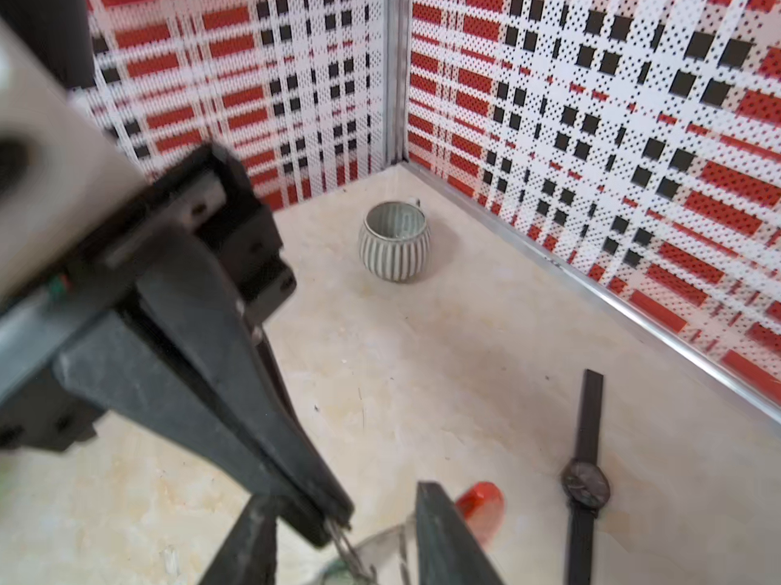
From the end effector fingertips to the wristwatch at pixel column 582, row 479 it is 0.381 m.
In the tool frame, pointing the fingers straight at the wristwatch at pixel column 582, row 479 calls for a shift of 0.223 m right and 0.229 m down.
